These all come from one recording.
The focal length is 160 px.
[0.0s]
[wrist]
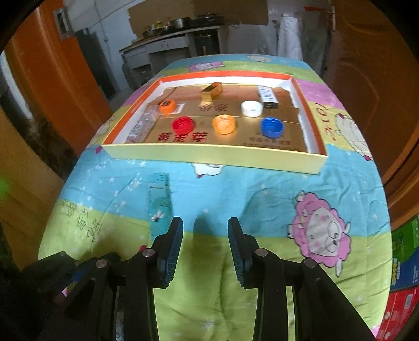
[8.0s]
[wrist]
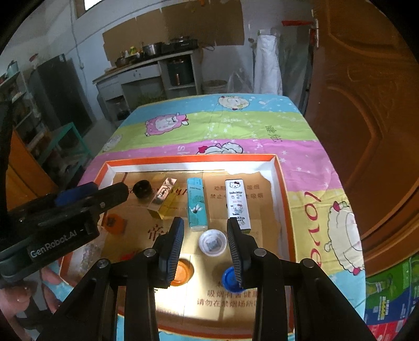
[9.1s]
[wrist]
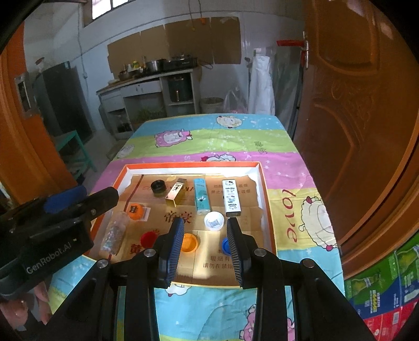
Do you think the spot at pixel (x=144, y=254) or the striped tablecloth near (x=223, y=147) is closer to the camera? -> the spot at pixel (x=144, y=254)
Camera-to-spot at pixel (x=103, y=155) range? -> 1704 millimeters
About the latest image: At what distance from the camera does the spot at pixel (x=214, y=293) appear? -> 177 millimeters
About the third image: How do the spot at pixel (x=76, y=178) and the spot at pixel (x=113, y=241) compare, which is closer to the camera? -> the spot at pixel (x=113, y=241)
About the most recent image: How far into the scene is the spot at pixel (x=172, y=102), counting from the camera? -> 1599 millimeters
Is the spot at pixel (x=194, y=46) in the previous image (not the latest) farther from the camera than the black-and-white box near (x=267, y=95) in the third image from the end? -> yes
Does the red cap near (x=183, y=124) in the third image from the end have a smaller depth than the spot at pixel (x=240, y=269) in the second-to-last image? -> no
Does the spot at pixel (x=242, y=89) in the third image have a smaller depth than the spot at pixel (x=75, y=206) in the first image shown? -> no
